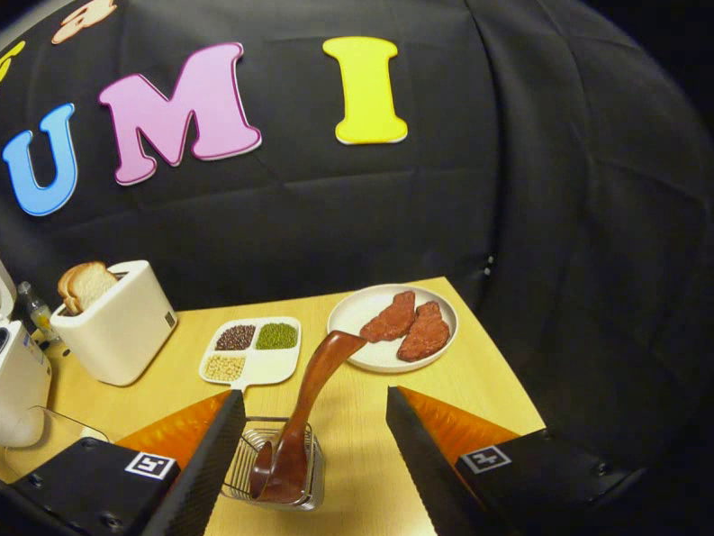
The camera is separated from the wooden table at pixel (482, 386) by 318 millimeters.
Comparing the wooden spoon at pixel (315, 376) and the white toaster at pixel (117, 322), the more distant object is the white toaster.
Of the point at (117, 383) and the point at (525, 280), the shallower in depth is the point at (117, 383).
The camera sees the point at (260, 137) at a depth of 513 millimeters.
